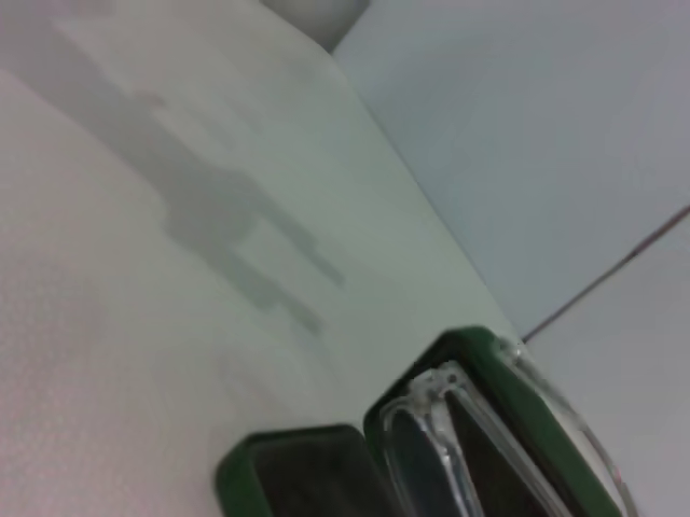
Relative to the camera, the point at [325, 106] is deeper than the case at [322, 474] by 39.3 centimeters.
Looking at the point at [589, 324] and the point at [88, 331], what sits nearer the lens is the point at [88, 331].
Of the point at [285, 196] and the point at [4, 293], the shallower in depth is the point at [4, 293].
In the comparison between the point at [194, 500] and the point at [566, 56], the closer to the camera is the point at [194, 500].
